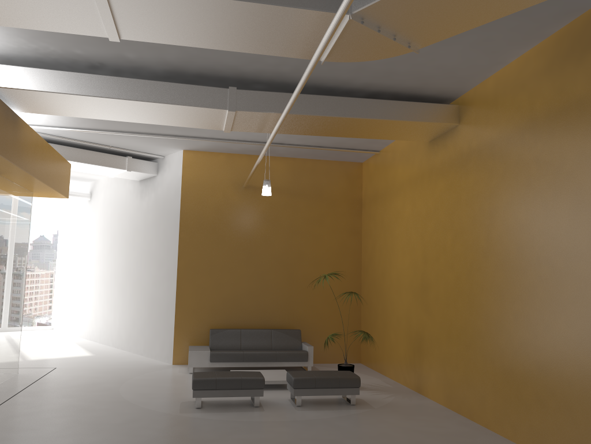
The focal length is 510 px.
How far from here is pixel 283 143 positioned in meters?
10.3

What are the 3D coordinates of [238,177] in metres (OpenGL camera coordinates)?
(-1.24, 0.98, -11.17)

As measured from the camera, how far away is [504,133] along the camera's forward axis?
6348 millimetres

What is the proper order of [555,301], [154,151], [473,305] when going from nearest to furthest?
[555,301] < [473,305] < [154,151]

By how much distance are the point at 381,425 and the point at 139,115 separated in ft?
17.2

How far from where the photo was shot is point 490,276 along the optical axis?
256 inches

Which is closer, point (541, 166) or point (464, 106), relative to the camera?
point (541, 166)

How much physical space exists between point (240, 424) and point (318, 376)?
1.50 metres

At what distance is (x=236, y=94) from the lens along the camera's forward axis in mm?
6826

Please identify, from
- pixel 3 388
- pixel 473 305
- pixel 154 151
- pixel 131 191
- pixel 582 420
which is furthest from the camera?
pixel 131 191

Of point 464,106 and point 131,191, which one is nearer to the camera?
point 464,106

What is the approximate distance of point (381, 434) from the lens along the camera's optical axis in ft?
19.9

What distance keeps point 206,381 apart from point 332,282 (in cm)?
480

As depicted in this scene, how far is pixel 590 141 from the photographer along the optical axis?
4.94 metres

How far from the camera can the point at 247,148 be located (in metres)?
10.7

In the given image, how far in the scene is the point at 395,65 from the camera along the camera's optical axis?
6433 millimetres

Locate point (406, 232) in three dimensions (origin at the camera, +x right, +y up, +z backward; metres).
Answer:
(1.98, -0.18, -9.14)

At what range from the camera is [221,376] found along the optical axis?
283 inches

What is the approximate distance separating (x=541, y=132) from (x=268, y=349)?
6774mm

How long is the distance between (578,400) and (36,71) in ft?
23.3

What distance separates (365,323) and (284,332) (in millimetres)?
1798

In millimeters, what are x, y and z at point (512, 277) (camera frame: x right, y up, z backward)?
(2563, -652, -6053)

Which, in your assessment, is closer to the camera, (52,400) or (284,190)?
(52,400)
